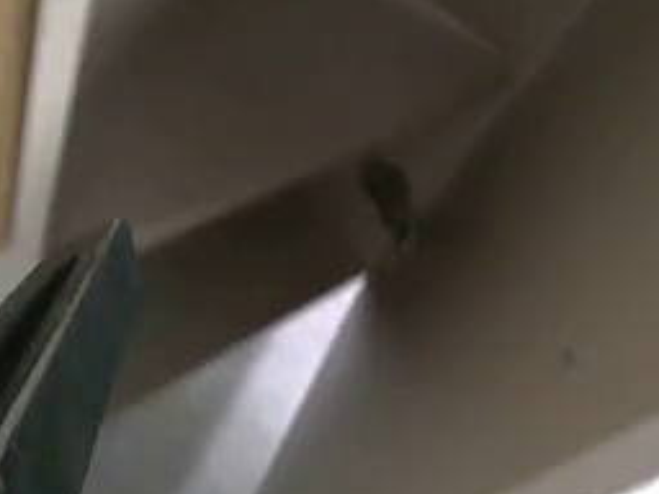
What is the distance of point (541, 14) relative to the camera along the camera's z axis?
0.550 m

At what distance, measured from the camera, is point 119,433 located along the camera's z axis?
0.755 meters

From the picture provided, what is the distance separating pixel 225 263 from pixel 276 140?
0.285 meters

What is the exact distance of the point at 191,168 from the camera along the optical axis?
43.8cm

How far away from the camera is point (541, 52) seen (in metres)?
0.560

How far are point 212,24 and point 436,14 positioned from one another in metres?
0.170

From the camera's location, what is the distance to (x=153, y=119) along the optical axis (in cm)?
44.3

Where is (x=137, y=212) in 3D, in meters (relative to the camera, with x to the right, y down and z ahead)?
(-0.091, -0.016, 0.411)

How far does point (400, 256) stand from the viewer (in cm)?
71.5

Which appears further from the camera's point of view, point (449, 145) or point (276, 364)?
point (276, 364)

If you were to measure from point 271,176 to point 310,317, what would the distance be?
0.446 m

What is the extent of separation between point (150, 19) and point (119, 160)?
0.100 m

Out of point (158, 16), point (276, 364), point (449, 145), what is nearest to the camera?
point (158, 16)

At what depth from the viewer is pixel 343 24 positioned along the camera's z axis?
0.538 m

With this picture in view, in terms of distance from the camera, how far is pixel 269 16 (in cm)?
51.6

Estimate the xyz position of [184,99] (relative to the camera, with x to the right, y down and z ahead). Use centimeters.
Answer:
(-7.6, -7.8, 45.7)

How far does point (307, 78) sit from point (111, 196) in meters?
0.150

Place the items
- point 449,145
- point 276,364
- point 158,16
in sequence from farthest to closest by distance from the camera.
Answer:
1. point 276,364
2. point 449,145
3. point 158,16

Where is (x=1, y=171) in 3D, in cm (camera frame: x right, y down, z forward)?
(-7.8, -1.8, 20.7)

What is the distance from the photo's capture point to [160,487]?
0.739 metres

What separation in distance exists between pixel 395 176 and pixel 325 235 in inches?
4.61
